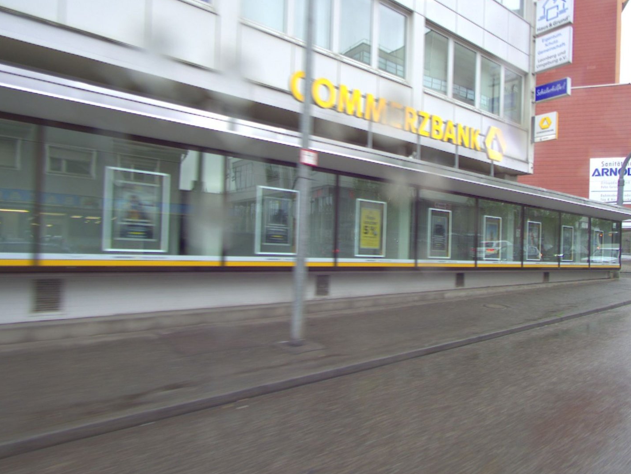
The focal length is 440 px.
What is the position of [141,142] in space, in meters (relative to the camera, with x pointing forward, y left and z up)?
(7.09, 2.76, 1.43)

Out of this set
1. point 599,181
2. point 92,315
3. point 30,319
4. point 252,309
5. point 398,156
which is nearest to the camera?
point 30,319

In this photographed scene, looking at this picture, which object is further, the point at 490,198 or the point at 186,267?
the point at 490,198

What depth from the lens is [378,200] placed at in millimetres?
10198

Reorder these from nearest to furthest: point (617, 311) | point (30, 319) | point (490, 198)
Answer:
point (30, 319)
point (617, 311)
point (490, 198)

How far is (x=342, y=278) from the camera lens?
968 cm

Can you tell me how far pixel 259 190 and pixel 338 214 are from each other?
69.7 inches

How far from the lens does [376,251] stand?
11.5m

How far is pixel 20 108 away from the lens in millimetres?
5815

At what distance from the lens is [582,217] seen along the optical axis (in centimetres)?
1681

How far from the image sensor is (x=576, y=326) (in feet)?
26.4

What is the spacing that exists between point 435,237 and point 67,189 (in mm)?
8327

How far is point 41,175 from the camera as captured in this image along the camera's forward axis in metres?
7.08

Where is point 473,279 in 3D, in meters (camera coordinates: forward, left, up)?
(12.61, -4.57, -1.18)

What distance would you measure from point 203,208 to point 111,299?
6.88 ft

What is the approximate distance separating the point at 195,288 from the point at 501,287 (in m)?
9.00

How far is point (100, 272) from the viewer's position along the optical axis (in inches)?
254

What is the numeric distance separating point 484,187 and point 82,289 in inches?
380

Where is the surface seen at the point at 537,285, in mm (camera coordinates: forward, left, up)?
(13963, -7166, -1497)

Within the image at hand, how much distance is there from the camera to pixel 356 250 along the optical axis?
9790 mm

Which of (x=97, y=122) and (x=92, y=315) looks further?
(x=92, y=315)

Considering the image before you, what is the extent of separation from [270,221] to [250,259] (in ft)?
3.12

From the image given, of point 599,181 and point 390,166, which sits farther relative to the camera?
point 599,181
